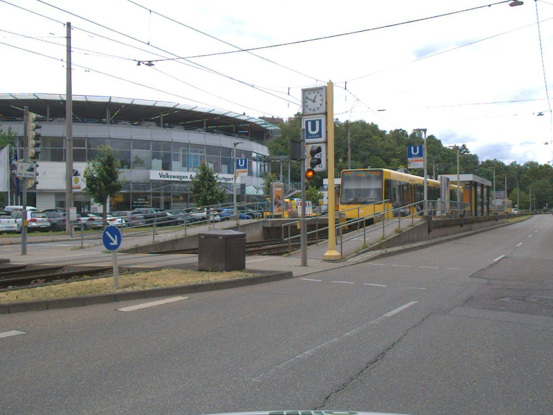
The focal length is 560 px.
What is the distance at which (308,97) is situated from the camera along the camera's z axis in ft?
52.6

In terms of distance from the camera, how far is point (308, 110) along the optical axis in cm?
1601

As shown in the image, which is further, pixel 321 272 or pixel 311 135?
pixel 311 135

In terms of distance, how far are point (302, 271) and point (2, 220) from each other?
27.8 metres

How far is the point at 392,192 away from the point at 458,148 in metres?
7.02

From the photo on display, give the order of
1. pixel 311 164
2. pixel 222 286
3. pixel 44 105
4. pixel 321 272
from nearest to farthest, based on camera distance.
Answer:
1. pixel 222 286
2. pixel 321 272
3. pixel 311 164
4. pixel 44 105

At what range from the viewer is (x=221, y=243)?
38.7 feet

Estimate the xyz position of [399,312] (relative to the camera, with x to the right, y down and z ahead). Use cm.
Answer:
(179, 145, 807)

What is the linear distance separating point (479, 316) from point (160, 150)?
61.4m

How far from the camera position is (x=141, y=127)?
63039mm

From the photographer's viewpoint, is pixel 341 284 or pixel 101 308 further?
pixel 341 284

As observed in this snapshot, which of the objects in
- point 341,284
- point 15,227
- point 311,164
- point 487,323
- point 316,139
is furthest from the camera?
point 15,227

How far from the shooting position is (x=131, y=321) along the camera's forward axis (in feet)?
23.5

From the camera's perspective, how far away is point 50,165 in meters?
57.8

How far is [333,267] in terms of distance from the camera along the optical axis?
14.0 metres

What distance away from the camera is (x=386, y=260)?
16.3m

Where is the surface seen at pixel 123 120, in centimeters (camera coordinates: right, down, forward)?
(-1711, -927, 6257)

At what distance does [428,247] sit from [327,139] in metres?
8.64

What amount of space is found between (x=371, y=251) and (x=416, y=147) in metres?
9.89

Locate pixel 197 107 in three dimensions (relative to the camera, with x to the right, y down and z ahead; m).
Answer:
(-9.17, -11.06, 64.59)

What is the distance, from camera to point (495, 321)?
7.53 meters

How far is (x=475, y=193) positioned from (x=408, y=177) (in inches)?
399

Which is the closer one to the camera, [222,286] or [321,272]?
[222,286]
